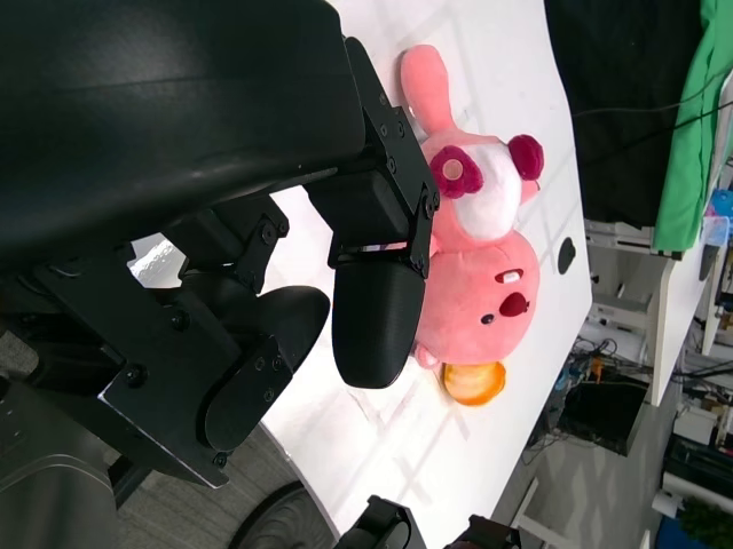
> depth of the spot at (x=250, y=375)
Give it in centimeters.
about 9.9 centimeters
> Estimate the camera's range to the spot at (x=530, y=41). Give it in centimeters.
about 49.4 centimeters
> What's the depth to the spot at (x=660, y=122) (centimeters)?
about 80.0 centimeters
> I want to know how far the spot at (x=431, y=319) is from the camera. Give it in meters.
about 0.333 meters
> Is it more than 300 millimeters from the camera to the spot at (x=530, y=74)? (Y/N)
Y
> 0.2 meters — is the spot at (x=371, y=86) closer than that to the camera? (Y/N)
Y
